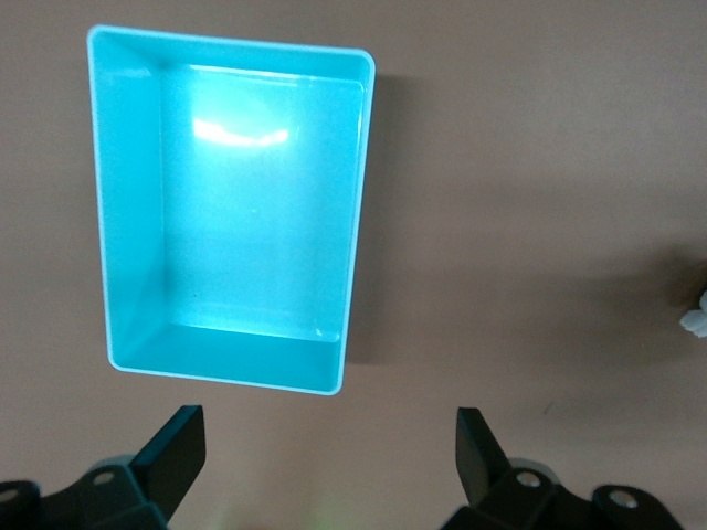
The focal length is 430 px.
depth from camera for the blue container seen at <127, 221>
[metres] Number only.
0.432
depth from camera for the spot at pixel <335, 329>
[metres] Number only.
0.523
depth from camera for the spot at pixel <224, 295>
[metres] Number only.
0.517
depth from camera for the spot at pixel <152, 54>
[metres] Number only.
0.411
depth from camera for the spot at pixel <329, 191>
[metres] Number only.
0.477
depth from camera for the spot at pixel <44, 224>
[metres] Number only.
0.502
